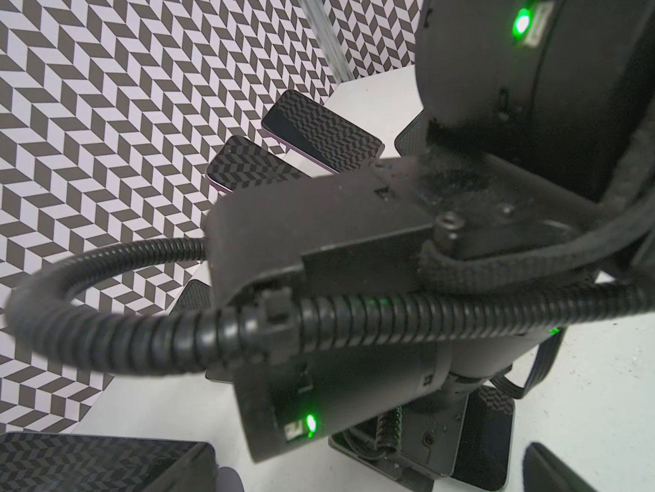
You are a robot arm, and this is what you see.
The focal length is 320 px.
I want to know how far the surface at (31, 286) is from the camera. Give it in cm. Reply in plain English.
Looking through the camera, the surface at (31, 286) is about 7.1 cm away.
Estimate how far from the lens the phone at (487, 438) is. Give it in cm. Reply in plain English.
The phone at (487, 438) has a depth from the camera of 21.2 cm.
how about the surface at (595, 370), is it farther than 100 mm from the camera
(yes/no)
yes
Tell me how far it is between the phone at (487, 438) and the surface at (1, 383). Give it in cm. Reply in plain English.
A string stretched from the phone at (487, 438) to the surface at (1, 383) would measure 62.9 cm.
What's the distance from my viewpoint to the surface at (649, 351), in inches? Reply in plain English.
The surface at (649, 351) has a depth from the camera of 7.6 in.
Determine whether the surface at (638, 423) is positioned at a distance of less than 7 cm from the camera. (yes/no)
no
